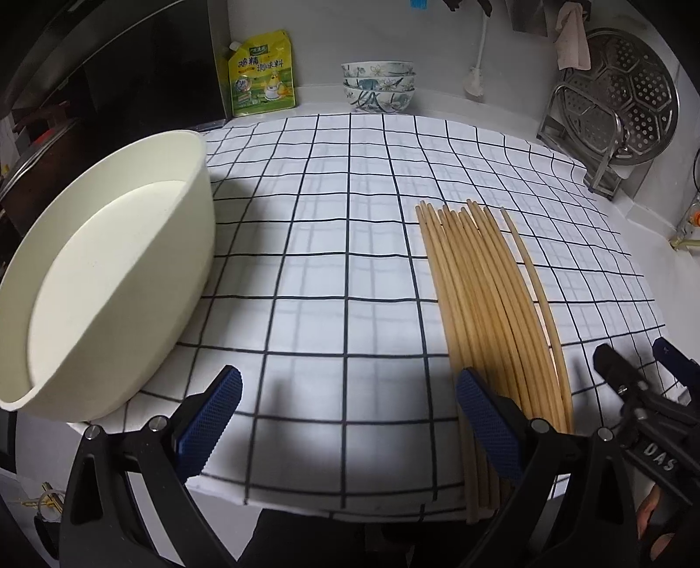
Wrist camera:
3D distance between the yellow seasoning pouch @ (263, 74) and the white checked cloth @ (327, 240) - 42 centimetres
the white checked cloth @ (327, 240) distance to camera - 20 centimetres
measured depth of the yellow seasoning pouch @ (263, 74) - 35 centimetres
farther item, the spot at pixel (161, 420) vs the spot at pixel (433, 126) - the spot at pixel (433, 126)
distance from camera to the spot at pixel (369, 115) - 32 centimetres
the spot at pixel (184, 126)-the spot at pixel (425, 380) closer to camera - the spot at pixel (425, 380)
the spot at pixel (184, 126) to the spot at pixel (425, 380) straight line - 58 centimetres
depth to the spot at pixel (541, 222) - 23 centimetres
